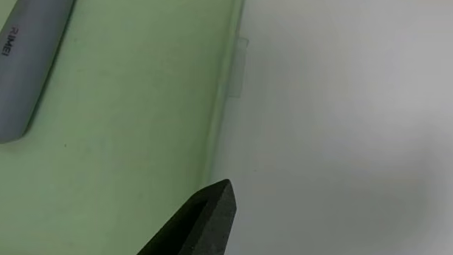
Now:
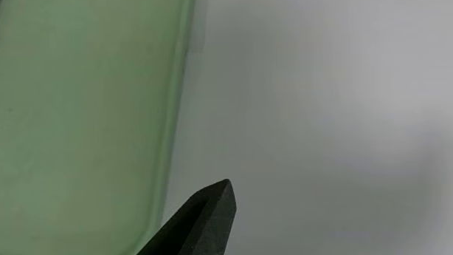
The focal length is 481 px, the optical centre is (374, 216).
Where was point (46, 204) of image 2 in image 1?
[94, 233]
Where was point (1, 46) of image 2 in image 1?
[59, 87]
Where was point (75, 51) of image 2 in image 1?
[126, 92]
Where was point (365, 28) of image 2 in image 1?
[393, 74]
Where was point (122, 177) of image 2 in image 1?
[164, 209]
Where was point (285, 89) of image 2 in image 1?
[317, 130]
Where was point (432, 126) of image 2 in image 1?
out of view
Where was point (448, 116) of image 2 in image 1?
out of view
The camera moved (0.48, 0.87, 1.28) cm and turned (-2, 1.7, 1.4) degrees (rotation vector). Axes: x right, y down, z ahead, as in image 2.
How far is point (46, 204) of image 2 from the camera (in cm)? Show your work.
Same point in image 1: (94, 233)
Lens distortion: small
Without the rotation = (94, 233) rotated by (2, -1.7, -1.4) degrees = (75, 223)
Disparity in x = 75 - 46 = 29 px
Pixels from centre = 75 - 374 = -299 px
Depth = (focal length * move right - pixels from centre * move ahead) / disparity = (481 * 0.48 - (-299) * 1.28) / 29 = (230.88 - (-382.72)) / 29 = 613.6 / 29 = 21.2 cm
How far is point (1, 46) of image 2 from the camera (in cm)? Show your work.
Same point in image 1: (59, 87)
Lens distortion: too large to triangulate
Estimated depth: about 21.2 cm
